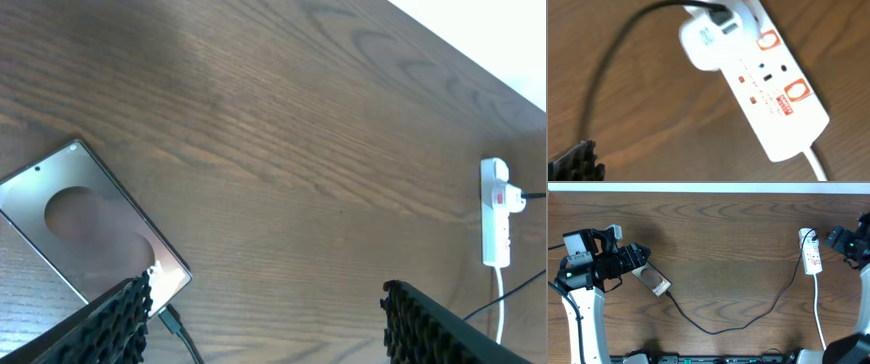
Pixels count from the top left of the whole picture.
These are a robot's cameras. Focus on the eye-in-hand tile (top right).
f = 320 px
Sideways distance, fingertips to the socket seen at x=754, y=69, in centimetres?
right: 1.1 centimetres

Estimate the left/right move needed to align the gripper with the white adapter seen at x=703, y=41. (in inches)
left: 1.3 inches

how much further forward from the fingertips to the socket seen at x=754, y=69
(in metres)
0.185 metres

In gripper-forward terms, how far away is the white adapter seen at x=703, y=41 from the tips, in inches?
7.0 inches

